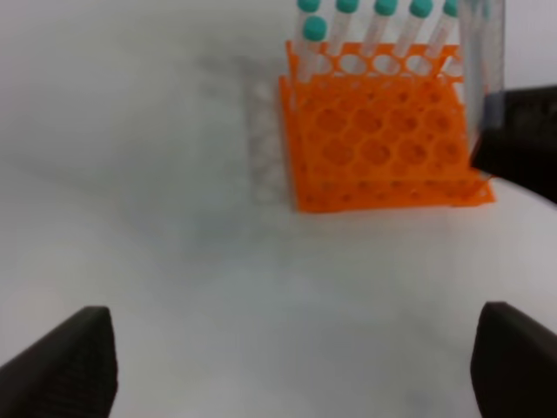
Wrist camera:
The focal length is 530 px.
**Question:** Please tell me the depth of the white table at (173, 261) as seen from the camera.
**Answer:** Estimated at 45.9 cm.

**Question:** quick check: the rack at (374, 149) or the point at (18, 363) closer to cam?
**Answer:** The point at (18, 363) is nearer.

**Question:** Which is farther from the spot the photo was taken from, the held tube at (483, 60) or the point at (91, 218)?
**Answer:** Probably the point at (91, 218).

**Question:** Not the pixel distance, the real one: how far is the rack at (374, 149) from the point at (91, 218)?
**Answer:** Roughly 26.4 cm in a straight line.

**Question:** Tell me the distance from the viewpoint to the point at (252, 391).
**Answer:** About 41.6 cm.

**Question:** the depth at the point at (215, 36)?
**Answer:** The camera is 61.0 cm from the point at (215, 36).

